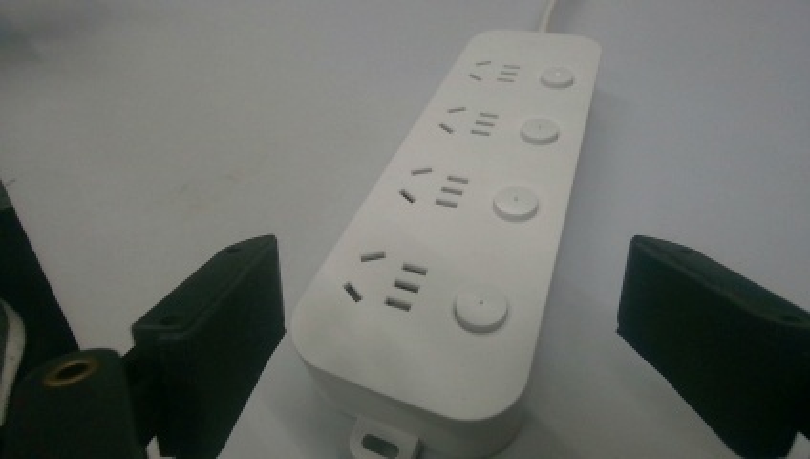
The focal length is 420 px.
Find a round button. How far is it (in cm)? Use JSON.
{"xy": [482, 305], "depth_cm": 11.4}
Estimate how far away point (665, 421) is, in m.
0.12
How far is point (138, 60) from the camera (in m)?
0.31
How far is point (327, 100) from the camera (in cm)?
25.0
